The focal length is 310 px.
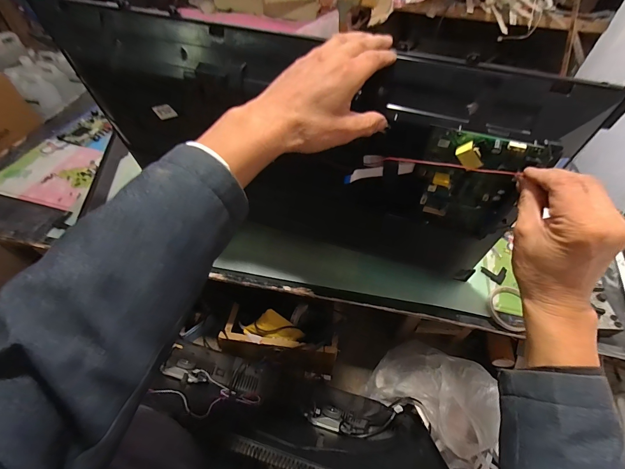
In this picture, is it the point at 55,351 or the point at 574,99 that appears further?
the point at 574,99

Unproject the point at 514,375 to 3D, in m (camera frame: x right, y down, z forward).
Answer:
(0.193, 0.134, 0.289)

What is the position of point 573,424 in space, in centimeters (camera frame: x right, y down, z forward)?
(20.7, 15.0, 24.0)

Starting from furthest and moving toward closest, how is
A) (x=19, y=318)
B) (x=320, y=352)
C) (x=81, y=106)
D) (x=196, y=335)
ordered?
(x=81, y=106) → (x=196, y=335) → (x=320, y=352) → (x=19, y=318)

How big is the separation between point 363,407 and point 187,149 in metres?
0.664

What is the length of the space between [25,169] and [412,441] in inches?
44.23

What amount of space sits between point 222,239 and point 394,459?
596mm

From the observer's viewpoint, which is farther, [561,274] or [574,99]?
[574,99]

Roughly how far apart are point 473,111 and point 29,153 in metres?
1.097

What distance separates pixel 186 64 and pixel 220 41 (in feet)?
0.179

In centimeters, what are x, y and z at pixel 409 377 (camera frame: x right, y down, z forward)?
(21.2, 31.1, 66.6)

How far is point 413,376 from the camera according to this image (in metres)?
0.653

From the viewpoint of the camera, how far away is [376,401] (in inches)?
26.49

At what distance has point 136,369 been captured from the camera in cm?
21.4

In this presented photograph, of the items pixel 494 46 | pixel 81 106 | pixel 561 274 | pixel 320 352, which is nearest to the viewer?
pixel 561 274

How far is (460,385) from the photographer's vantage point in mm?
594

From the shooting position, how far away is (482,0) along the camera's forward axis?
3.126 ft

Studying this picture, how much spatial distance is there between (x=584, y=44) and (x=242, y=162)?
4.403 feet

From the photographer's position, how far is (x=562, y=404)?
0.247 metres

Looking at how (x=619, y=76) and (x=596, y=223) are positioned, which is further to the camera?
(x=619, y=76)

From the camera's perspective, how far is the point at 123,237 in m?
0.208

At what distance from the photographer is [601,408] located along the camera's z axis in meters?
0.238

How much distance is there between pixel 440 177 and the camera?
14.63 inches
